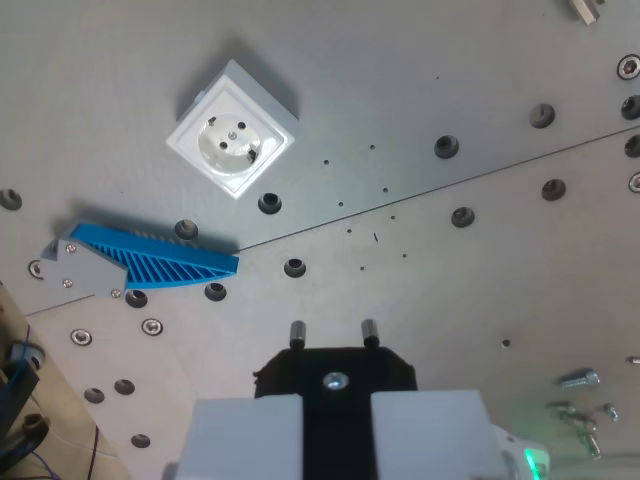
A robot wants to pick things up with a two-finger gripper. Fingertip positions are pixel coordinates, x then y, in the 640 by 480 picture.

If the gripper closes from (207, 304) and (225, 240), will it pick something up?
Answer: No

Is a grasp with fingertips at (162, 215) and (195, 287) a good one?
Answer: Yes

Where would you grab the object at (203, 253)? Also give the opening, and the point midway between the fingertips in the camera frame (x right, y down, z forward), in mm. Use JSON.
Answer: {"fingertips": [[139, 291], [150, 224]], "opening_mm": 61, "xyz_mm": [-131, 3, 480]}

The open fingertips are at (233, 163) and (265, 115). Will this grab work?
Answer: No

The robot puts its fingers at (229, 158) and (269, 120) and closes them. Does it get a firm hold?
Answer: No

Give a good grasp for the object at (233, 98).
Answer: [[185, 84], [278, 167]]

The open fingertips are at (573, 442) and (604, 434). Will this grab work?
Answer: Yes

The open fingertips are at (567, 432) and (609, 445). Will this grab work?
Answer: Yes

